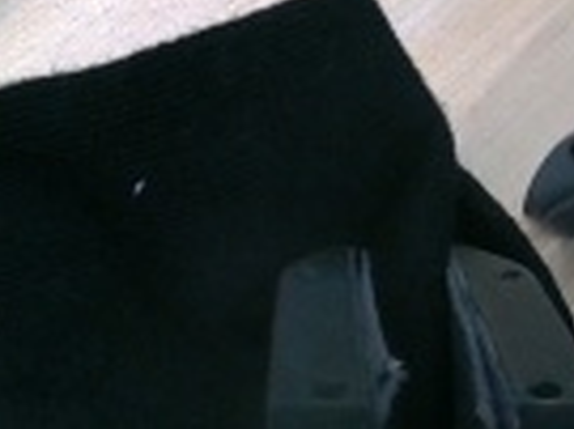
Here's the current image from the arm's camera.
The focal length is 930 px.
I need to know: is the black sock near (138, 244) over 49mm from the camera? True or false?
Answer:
true
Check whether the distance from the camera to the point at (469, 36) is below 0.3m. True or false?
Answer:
true
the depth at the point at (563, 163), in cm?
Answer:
It's roughly 14.8cm from the lens.
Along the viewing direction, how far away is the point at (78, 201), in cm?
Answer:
Approximately 12.1cm.
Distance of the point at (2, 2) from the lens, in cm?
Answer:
Around 15.0cm.
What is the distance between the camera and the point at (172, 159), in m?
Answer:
The depth is 0.120m.
